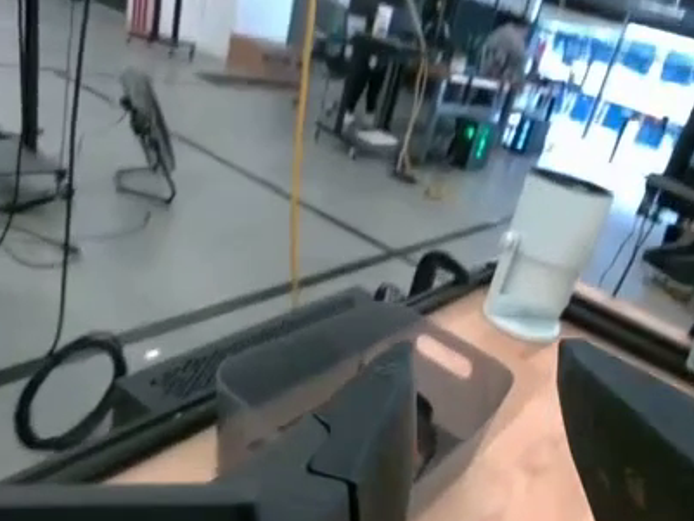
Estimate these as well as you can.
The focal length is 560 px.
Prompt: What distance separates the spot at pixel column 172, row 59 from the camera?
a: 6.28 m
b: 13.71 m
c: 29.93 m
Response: a

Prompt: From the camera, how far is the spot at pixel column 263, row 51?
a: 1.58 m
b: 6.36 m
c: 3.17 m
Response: b

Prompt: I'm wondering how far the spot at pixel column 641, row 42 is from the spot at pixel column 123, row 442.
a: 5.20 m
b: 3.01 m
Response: a

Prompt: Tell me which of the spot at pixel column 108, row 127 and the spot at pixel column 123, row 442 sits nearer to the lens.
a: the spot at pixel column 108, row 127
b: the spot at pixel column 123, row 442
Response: b

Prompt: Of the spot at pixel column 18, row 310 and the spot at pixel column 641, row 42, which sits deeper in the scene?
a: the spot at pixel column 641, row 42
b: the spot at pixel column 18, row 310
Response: a

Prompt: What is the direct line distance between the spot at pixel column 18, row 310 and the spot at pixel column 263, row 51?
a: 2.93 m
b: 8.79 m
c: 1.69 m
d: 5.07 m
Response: d

